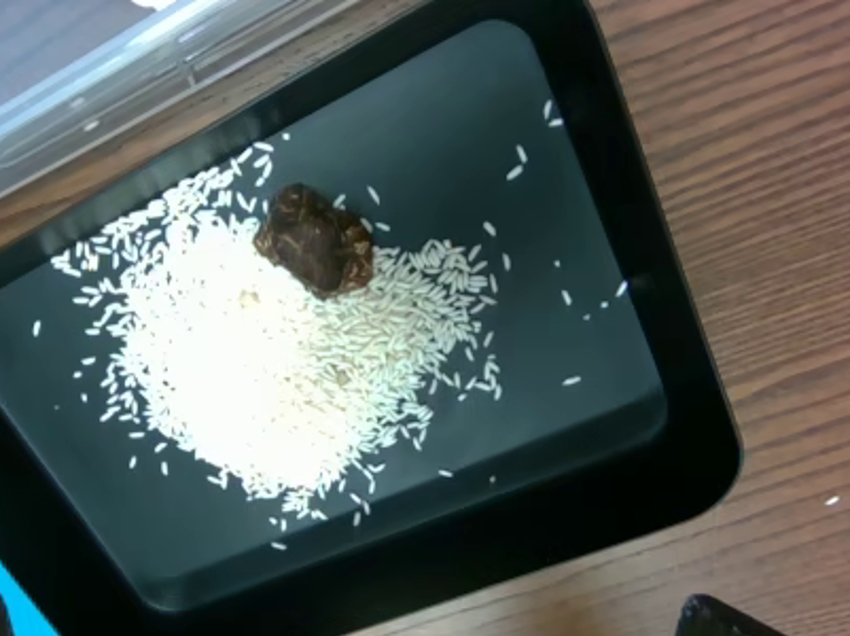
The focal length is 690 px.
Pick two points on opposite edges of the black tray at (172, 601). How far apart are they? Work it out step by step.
Real size ~ 19.5 cm
Edges: (205, 132), (375, 621)
Size in pixels = sqrt((375 - 205)**2 + (621 - 132)**2) = 518 px
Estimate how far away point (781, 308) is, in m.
0.247
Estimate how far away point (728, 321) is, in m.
0.251
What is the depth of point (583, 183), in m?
0.235
